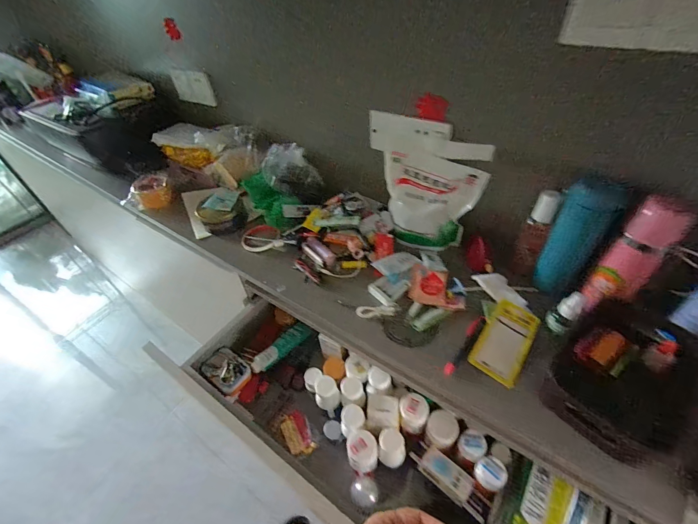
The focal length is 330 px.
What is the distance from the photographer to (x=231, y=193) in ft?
2.518

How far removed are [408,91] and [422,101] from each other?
0.036 m

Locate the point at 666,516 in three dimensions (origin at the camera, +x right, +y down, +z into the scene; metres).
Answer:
(0.359, 0.288, 0.369)

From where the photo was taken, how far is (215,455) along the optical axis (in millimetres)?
1364

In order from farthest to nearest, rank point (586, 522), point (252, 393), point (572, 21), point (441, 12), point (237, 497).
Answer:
point (237, 497) → point (252, 393) → point (441, 12) → point (586, 522) → point (572, 21)

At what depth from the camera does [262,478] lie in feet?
4.446

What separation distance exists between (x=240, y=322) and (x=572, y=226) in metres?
0.685

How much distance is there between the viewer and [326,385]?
61.2 centimetres

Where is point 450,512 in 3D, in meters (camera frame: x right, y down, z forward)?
(0.165, 0.408, 0.530)

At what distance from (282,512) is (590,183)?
1.528 m

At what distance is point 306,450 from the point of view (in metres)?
0.617

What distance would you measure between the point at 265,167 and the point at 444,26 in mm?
446

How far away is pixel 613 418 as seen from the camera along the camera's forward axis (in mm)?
417

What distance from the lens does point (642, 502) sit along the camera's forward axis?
388mm

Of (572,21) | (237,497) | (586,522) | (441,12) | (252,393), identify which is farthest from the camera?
(237,497)

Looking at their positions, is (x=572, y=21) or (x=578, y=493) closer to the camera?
(x=572, y=21)

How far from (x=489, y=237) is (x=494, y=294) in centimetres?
11.2

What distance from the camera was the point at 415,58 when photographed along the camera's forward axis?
0.581m

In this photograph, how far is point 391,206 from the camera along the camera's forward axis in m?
0.658

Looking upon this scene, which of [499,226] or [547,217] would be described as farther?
[499,226]

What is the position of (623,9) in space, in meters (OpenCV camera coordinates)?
(0.321, -0.296, 0.382)

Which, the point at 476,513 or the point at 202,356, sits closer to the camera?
the point at 476,513

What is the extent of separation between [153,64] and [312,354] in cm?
109.4
